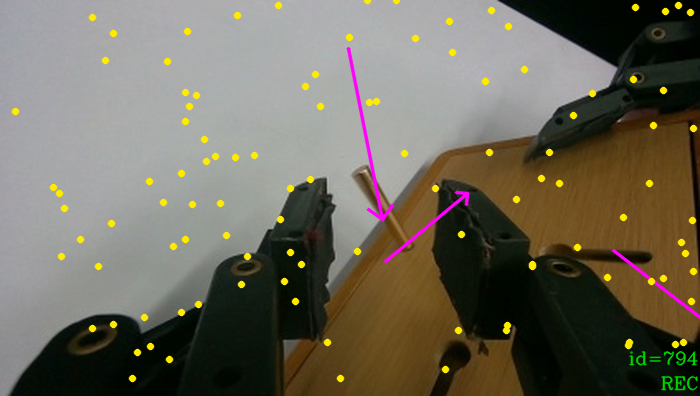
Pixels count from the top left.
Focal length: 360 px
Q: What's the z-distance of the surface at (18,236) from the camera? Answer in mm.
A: 141 mm
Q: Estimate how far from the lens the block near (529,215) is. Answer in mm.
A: 142 mm
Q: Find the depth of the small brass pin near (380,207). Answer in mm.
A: 147 mm
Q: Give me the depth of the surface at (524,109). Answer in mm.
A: 290 mm
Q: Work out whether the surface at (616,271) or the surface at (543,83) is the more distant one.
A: the surface at (543,83)
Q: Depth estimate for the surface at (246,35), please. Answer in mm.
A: 249 mm
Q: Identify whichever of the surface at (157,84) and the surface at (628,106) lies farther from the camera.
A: the surface at (157,84)
